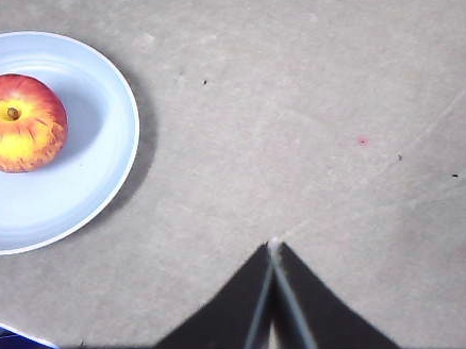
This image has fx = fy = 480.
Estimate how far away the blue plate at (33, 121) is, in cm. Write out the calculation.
Actual size ≈ 19.0 cm
Edges: (32, 248), (34, 32)
Size in the image = √((34 - 32)² + (248 - 32)²) = 216 px
Depth = focal length × actual size / size in the image = 480 × 19.0 / 216 = 42.2 cm
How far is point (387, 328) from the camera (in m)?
0.40
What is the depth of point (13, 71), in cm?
43.0
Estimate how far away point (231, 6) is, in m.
0.49
